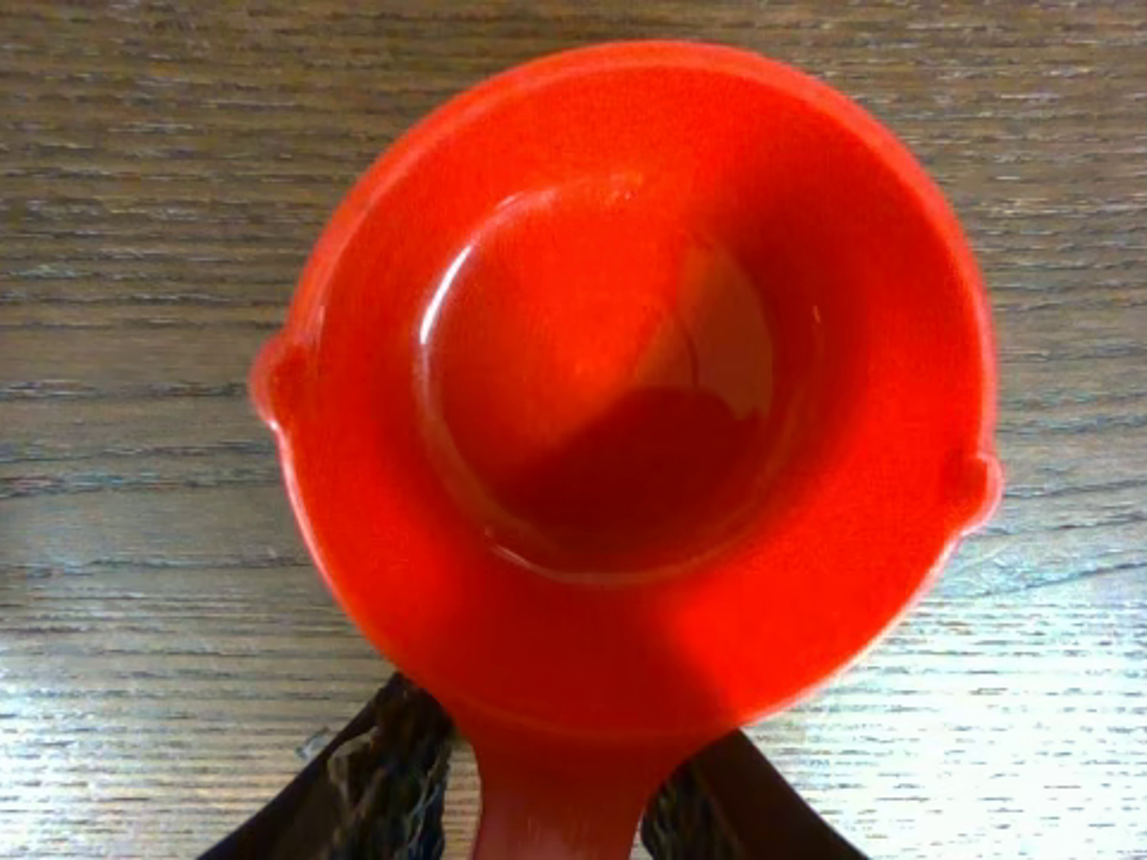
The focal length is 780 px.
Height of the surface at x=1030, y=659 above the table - 0mm
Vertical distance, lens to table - 90mm
